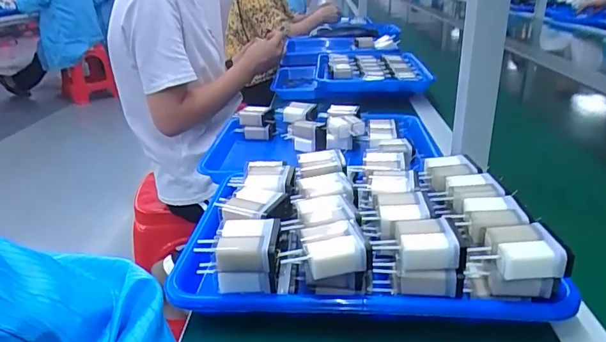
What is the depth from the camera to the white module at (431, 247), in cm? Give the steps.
Edges: (398, 244), (459, 244)
Physical span parallel to the image plane ≈ 4.9 cm
Span in pixels = 459 - 398 = 61 px
Focal length ≈ 460 px
Depth = focal length × physical span / span in pixels = 460 × 4.9 / 61 = 37.0 cm
